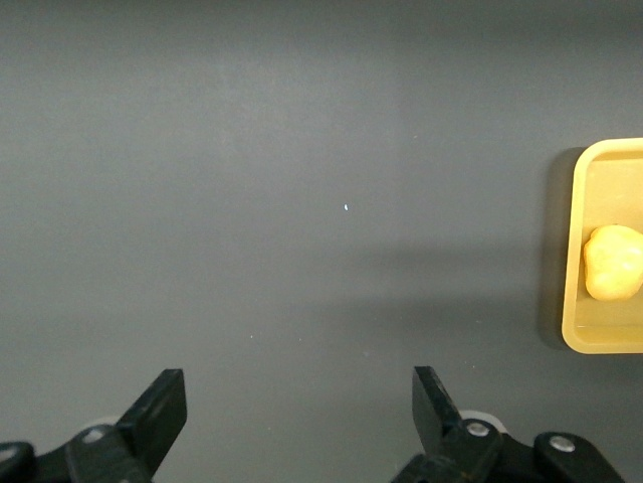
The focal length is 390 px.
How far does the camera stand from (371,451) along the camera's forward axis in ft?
1.835

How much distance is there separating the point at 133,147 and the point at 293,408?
1.354 ft

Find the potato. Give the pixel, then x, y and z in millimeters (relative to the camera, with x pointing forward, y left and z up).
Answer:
(613, 265), at (455, -340, -23)

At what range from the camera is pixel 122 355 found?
551 millimetres

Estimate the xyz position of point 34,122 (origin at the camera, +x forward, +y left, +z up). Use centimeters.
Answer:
(49.4, 37.1, 15.8)

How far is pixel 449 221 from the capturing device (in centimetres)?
49.1

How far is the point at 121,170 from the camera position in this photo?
500 mm

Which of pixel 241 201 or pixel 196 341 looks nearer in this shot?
pixel 241 201

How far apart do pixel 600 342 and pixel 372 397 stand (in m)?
0.300

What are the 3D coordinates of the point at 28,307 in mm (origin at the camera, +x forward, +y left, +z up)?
(544, 417, -87)

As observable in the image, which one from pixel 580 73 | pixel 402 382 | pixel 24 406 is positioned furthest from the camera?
pixel 24 406

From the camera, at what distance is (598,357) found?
51.6 cm

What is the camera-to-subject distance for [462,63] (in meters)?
0.456

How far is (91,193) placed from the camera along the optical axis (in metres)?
0.508

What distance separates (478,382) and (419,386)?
45.3cm

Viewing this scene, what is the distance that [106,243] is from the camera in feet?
1.705

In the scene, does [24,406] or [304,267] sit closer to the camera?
[304,267]

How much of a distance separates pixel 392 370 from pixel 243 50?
1.487 feet
